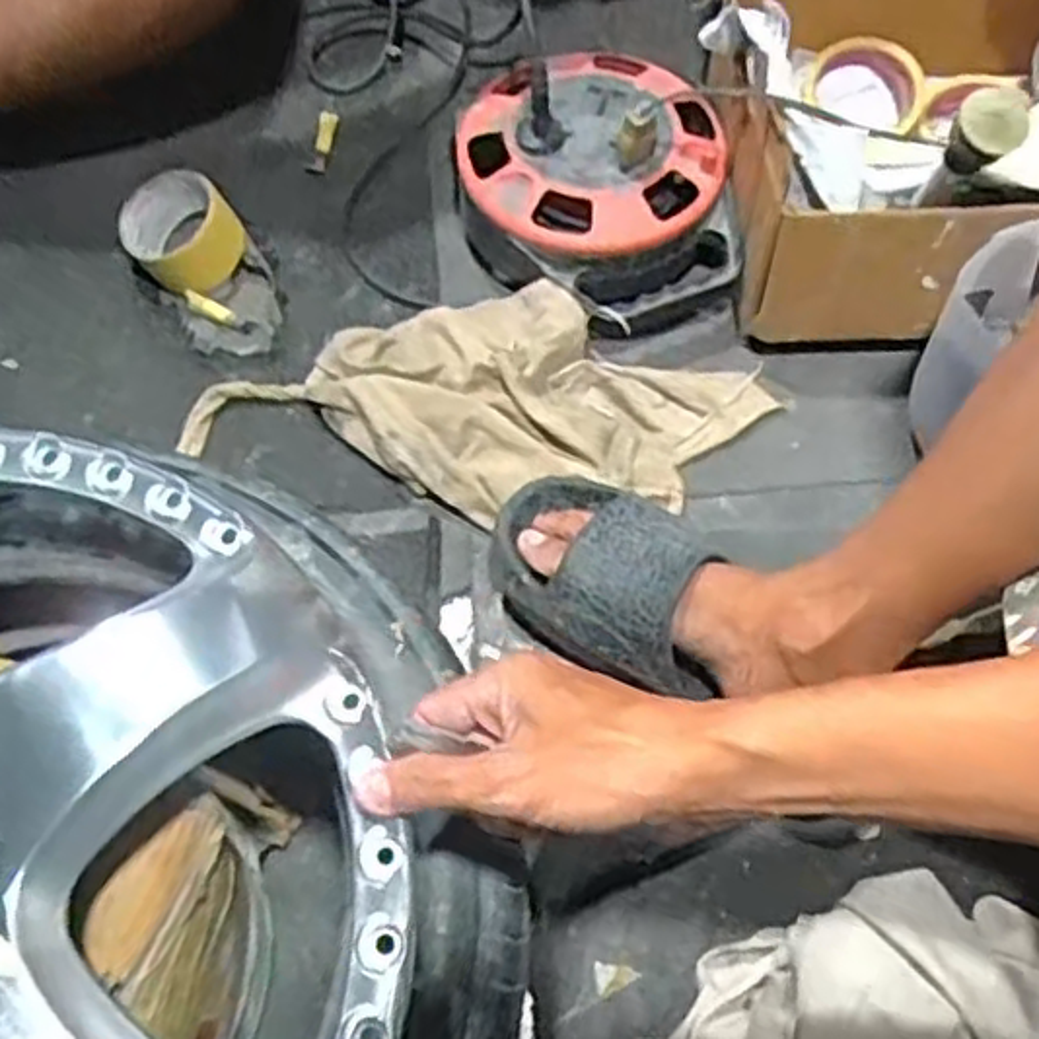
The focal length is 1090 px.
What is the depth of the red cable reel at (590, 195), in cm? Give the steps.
Edge pixels: (455, 167), (728, 167)
Real size ~ 20.9 cm
Size in the image = 728 - 455 = 273 px
Distance from the camera = focal length * real size / size in the image = 1090 * 20.9 / 273 = 83.4 cm
